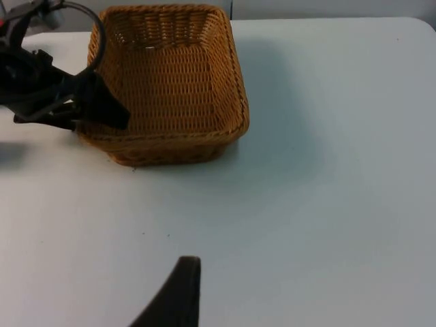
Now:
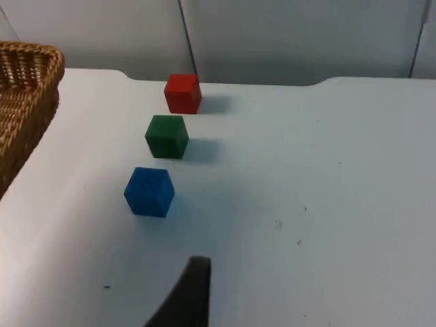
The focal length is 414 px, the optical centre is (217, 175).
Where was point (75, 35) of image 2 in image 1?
out of view
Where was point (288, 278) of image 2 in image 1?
[126, 203]
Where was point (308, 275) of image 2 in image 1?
[146, 196]
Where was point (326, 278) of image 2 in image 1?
[164, 195]
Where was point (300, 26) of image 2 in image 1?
out of view
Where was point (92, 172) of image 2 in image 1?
out of view
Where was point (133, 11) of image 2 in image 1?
out of view
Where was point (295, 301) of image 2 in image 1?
[134, 221]
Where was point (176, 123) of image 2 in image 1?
out of view
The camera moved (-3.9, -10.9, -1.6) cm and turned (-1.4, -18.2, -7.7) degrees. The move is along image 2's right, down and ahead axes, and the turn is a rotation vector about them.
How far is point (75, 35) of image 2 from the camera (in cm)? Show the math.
Match in image 1: out of view, so can't triangulate
Estimated depth ≈ 86.6 cm
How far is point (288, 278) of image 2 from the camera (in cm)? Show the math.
Match in image 1: (126, 203)
Lens distortion: small
Corrected for the turn = (126, 203) rotated by (1.4, 18.2, 7.7) degrees = (257, 189)
Disparity in y = 189 − 278 = -89 px
Pixels from centre = 189 − 175 = 14 px
Depth = (focal length × move down − pixels from centre × move ahead) / disparity = (414 × (-10.9) − 14 × (-1.6)) / (-89) = (-4512.6 − (-22.4)) / (-89) = -4490.2 / (-89) = 50.5 cm
